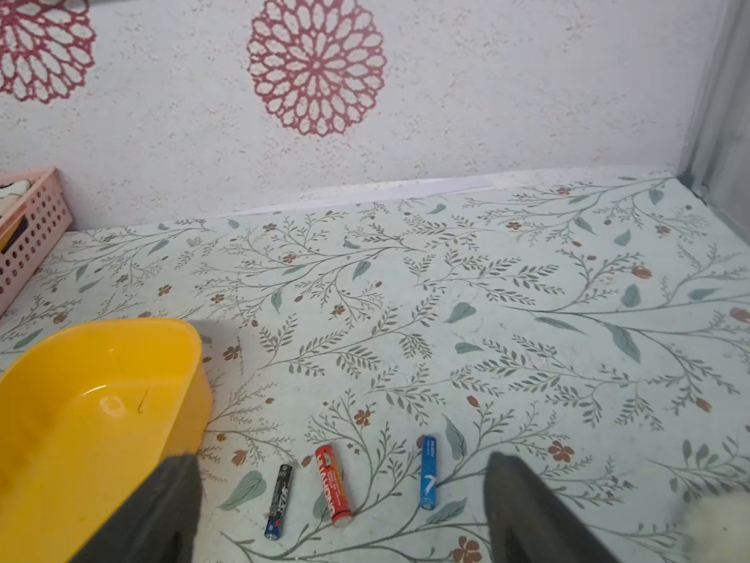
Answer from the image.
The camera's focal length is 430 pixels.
In a straight line, how far is the blue battery near column 427, row 472 from the fingertips?
A. 18 inches
B. 9 inches
-> B
